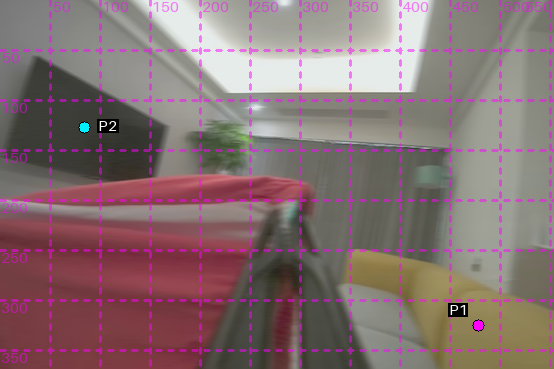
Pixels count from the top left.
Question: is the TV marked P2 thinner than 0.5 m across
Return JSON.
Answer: {"result": false}

